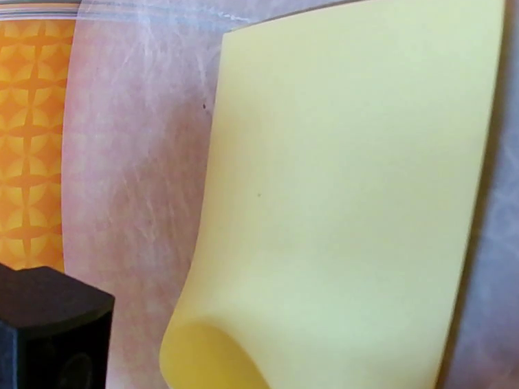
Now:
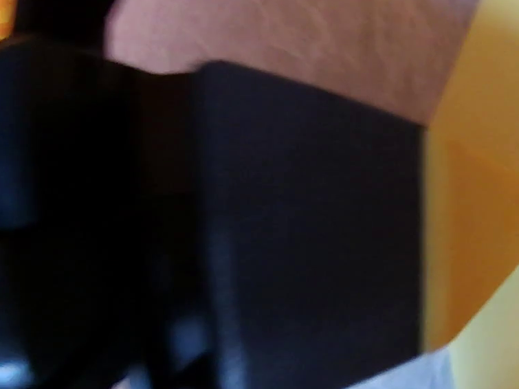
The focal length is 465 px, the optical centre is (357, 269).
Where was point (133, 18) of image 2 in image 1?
[74, 172]
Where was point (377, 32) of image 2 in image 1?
[172, 217]
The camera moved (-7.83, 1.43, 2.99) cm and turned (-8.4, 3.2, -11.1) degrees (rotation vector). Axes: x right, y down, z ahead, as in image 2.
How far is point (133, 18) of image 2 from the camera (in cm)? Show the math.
Match in image 1: (74, 172)
Lens distortion: too large to triangulate
Depth ≈ 32.4 cm
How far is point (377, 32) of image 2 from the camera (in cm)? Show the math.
Match in image 1: (172, 217)
Lens distortion: too large to triangulate
Depth ≈ 12.7 cm
